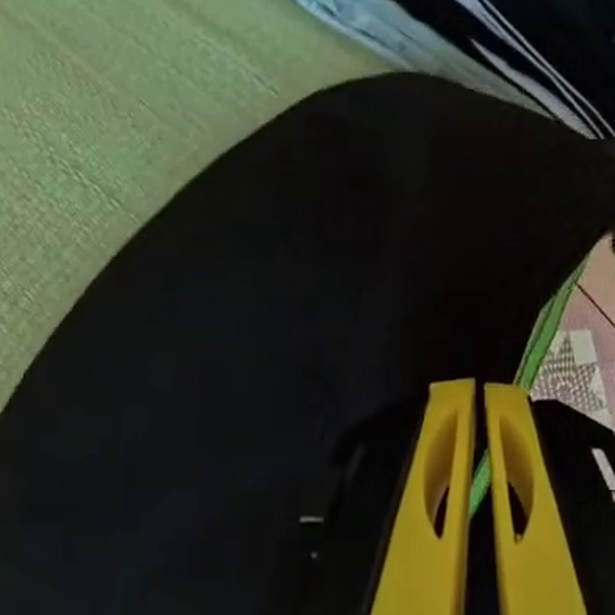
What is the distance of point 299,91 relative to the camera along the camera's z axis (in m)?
0.34

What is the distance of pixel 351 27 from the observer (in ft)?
1.17

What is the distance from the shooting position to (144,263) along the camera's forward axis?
249 millimetres

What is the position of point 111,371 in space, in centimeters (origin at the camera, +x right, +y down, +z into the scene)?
(-10.7, 2.9, 23.4)

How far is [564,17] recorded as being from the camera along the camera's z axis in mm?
251

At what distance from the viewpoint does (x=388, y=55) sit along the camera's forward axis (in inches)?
14.20

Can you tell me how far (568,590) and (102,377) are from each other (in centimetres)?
23.5

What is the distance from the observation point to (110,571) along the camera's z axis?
19.9 cm

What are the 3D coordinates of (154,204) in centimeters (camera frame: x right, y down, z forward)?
(-9.8, -6.5, 27.9)

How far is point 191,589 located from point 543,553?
0.635 feet

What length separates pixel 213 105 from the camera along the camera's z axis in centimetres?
31.7

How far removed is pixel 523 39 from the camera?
28.9cm

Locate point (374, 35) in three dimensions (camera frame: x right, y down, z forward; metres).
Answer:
(0.038, -0.237, 0.355)

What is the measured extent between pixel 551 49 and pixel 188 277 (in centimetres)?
30.1

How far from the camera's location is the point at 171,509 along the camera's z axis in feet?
0.70
